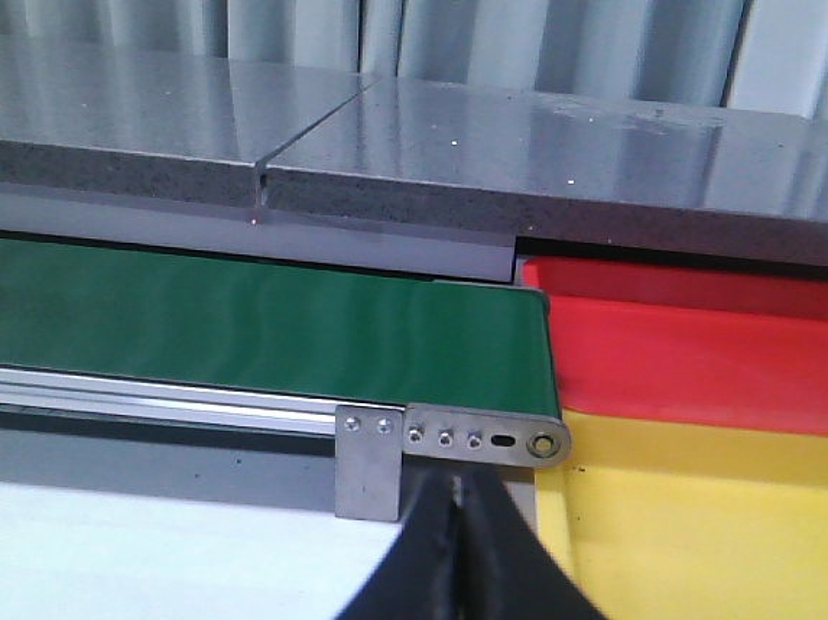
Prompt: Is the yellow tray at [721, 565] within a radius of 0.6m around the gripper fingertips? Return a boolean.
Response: True

